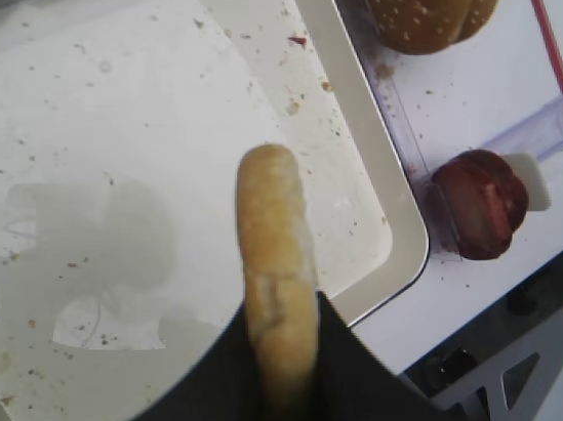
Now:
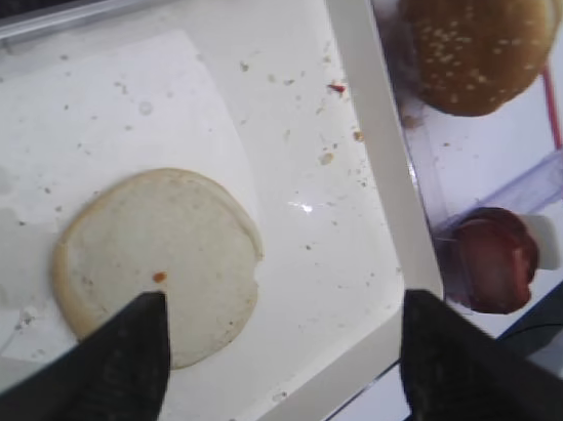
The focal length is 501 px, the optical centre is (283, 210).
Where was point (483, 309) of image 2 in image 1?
[471, 255]
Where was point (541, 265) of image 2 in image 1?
[531, 207]
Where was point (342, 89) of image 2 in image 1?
[303, 41]
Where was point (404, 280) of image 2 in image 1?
[391, 229]
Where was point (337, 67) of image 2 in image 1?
[298, 19]
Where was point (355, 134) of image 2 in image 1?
[323, 84]
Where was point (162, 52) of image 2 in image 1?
[117, 15]
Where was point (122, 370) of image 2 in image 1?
on the gripper
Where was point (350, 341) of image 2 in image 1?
[333, 289]
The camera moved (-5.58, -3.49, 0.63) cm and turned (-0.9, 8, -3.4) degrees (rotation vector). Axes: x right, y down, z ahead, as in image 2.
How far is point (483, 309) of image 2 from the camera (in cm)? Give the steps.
In image 1: (471, 255)
Lens distortion: small
Corrected for the turn = (471, 255) rotated by (0.9, -8, 3.4) degrees = (392, 254)
Disparity in x = 392 - 483 = -91 px
Pixels from centre = 392 - 283 = 109 px
Depth = (focal length · move right - pixels from centre · move ahead) / disparity = (501 · (-5.58) - 109 · 0.63) / (-91) = (-2795.58 - 68.67) / (-91) = -2864.25 / (-91) = 31.5 cm
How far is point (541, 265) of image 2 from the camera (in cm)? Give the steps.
In image 1: (531, 207)
Lens distortion: small
Corrected for the turn = (531, 207) rotated by (0.9, -8, 3.4) degrees = (449, 211)
Disparity in x = 449 - 541 = -92 px
Pixels from centre = 449 - 283 = 166 px
Depth = (focal length · move right - pixels from centre · move ahead) / disparity = (501 · (-5.58) - 166 · 0.63) / (-92) = (-2795.58 - 104.58) / (-92) = -2900.16 / (-92) = 31.5 cm
